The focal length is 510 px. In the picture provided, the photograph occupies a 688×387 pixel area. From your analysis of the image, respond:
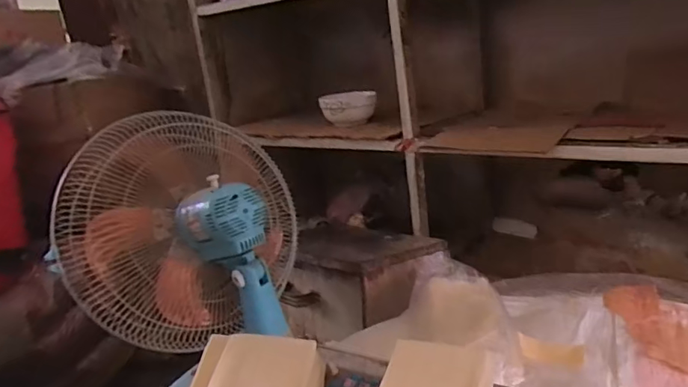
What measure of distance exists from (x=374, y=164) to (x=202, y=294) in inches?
34.84

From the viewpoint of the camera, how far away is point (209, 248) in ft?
3.00

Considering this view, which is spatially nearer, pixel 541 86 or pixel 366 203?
pixel 541 86

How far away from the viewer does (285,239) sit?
104.2 cm

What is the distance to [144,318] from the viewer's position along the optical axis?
843mm

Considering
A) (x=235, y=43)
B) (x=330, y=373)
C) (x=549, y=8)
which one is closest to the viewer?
(x=330, y=373)

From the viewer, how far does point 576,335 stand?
786mm

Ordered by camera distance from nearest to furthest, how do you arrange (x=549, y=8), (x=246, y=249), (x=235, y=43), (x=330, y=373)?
(x=330, y=373)
(x=246, y=249)
(x=549, y=8)
(x=235, y=43)

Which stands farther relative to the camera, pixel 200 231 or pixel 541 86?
pixel 541 86

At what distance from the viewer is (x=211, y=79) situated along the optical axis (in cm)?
160.9

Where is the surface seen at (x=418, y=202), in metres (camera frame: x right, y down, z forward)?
(0.178, 0.021, 1.184)

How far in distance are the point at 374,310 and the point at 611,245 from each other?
66.5cm

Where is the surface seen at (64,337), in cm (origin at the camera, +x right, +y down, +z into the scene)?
(-84.4, 43.8, 165.6)

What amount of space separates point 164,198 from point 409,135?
0.53 metres

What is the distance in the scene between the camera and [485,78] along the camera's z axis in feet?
4.48

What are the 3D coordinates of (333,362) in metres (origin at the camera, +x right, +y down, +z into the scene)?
(-0.013, 0.225, 0.680)

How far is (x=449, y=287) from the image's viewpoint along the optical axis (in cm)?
89.1

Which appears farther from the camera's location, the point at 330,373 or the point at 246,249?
the point at 246,249

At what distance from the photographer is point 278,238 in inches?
40.61

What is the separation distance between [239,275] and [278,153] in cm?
79.5

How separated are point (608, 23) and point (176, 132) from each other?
1018mm

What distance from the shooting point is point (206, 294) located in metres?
0.91

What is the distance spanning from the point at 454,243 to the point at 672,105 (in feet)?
2.21
